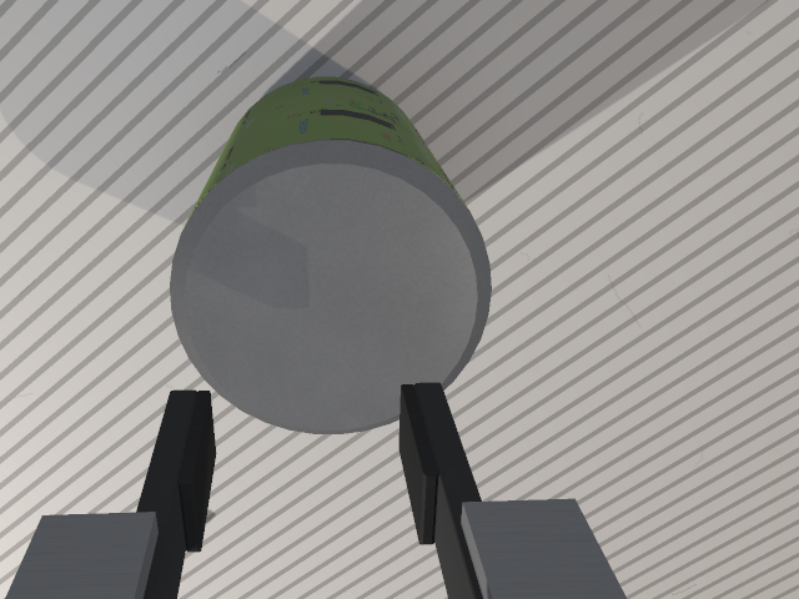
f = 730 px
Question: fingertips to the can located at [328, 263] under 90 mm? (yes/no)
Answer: Yes

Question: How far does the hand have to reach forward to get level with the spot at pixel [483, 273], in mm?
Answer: 37 mm

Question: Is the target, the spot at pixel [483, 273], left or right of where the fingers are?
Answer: Right

